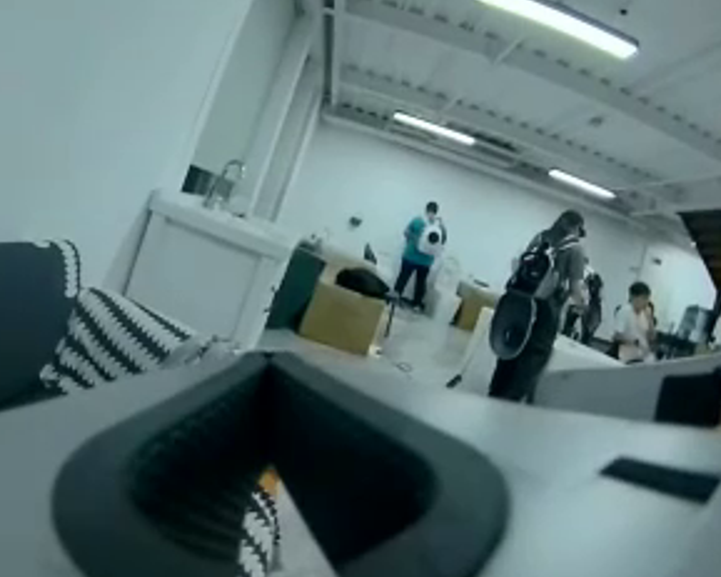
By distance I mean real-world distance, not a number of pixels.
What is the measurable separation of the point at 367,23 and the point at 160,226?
2232mm

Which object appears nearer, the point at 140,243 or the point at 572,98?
the point at 140,243

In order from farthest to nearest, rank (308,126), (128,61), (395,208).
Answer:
(395,208) > (308,126) > (128,61)

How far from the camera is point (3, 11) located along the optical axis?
279mm

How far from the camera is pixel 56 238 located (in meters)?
0.643

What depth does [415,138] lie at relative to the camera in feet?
13.383

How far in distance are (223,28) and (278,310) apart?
1.685 m

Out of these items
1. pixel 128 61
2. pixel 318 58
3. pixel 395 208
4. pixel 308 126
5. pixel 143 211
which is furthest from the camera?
pixel 395 208

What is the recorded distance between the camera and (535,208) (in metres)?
4.620

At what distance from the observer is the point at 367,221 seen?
4333mm

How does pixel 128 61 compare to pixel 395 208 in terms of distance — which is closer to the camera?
pixel 128 61

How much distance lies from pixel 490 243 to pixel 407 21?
2943 mm

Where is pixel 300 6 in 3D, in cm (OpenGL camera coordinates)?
(-33.4, 188.7, -206.4)

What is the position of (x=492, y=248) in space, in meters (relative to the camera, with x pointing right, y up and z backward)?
(1.603, 0.433, -4.647)

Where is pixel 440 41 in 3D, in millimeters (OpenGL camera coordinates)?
(652, 1701, -2345)

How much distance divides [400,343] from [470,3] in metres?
2.572

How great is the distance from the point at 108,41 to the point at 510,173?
450.4 cm

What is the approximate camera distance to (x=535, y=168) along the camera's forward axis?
4355 millimetres

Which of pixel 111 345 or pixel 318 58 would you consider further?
pixel 318 58

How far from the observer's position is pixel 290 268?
2151 mm

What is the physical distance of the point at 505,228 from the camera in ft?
15.127

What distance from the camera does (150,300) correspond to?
105.8 cm

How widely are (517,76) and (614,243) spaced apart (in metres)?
3.035
